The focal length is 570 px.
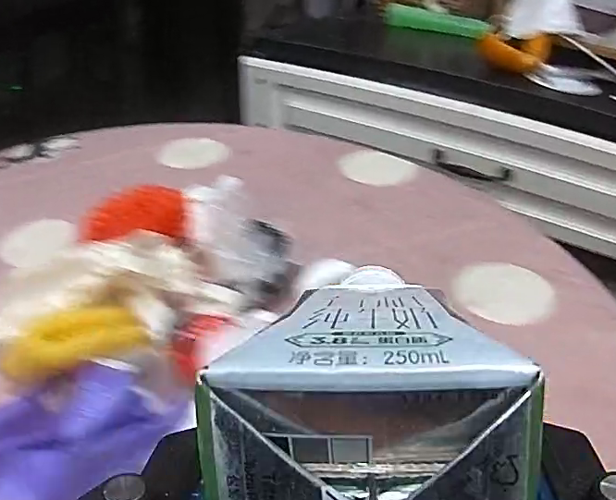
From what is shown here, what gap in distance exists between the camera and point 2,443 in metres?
0.22

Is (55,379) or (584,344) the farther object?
(584,344)

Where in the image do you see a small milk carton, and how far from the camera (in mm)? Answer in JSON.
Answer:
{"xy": [368, 469], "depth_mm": 77}

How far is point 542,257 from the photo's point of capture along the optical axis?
409 millimetres

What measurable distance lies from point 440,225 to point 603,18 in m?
0.50

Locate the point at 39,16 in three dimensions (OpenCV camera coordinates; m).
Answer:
(-0.667, -0.555, 1.187)

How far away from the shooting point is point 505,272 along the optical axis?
0.39m

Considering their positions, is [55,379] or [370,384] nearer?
[370,384]

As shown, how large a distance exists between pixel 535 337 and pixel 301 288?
0.518 feet

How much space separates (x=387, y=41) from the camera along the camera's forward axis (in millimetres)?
812

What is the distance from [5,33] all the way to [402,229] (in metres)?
1.35

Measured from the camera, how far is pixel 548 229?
0.67 meters

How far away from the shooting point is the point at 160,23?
1389 mm

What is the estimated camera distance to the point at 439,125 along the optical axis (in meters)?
0.70

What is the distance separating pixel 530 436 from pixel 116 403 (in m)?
0.21

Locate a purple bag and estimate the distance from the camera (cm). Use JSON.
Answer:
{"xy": [40, 432], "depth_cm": 22.5}

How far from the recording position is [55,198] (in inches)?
19.46

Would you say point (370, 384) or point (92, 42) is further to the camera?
point (92, 42)

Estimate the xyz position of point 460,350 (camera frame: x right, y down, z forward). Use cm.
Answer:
(2.3, 1.6, 8.4)
